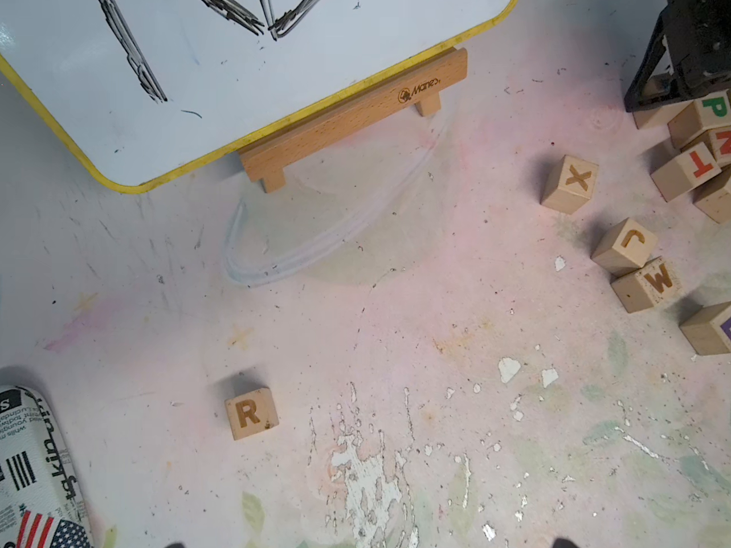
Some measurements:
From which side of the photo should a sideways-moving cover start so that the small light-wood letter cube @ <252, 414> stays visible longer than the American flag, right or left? left
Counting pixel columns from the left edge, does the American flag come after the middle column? no
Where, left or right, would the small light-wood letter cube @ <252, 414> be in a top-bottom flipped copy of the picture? left
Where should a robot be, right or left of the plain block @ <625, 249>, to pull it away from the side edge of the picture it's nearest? left
